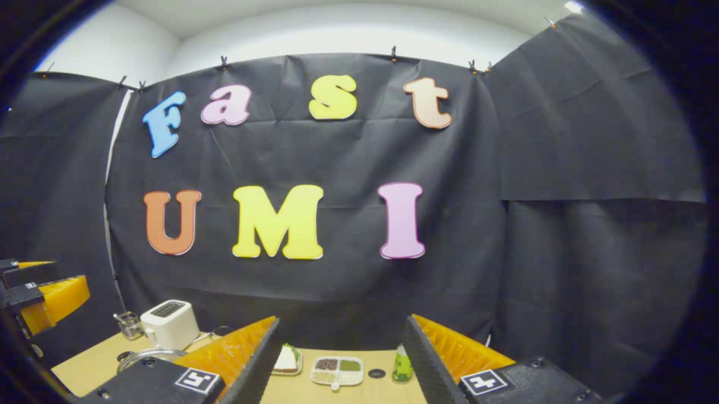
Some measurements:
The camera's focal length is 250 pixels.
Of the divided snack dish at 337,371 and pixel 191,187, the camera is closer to the divided snack dish at 337,371.
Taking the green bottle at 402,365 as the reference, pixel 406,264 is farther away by 377 mm.
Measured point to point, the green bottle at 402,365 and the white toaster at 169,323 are 737 mm apart.
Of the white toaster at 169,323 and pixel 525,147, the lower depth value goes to the white toaster at 169,323.
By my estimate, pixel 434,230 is 894 mm from the camera.
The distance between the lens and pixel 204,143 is 835 mm.
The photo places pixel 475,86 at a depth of 958 mm.
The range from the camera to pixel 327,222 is 888 mm.
